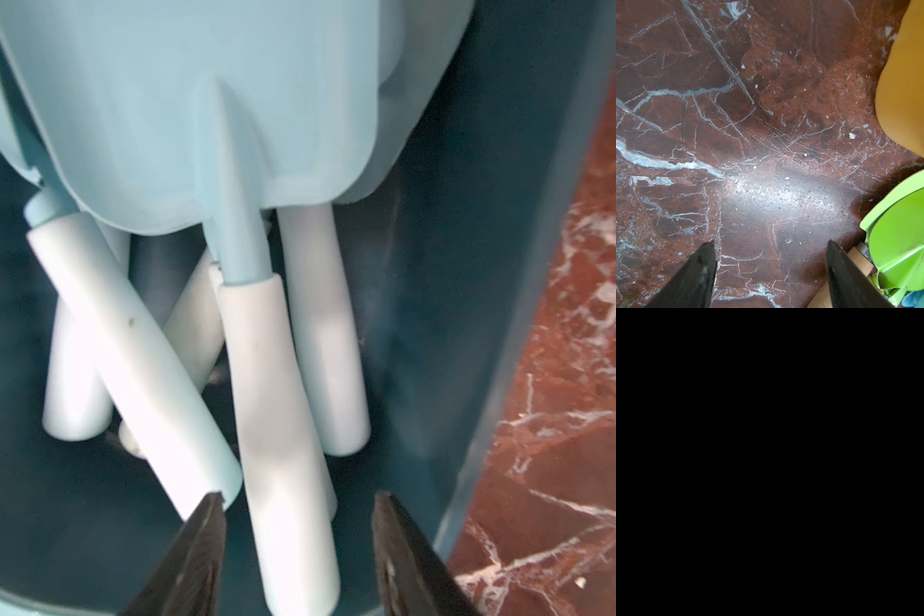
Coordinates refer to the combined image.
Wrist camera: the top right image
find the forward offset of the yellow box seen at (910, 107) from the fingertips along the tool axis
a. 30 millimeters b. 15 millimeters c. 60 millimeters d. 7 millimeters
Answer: a. 30 millimeters
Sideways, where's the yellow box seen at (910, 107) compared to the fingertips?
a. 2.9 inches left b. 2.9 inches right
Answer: b. 2.9 inches right
